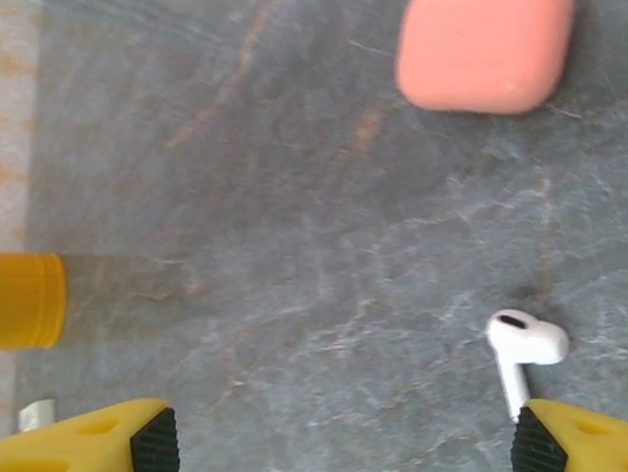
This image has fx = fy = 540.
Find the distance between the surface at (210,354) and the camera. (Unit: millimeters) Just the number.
308
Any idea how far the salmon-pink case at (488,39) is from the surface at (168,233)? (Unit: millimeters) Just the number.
255
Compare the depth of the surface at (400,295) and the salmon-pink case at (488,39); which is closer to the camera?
salmon-pink case at (488,39)
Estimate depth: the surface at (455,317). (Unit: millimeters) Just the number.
187
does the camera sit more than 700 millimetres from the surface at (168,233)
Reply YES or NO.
NO
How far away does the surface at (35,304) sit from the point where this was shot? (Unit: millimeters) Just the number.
489
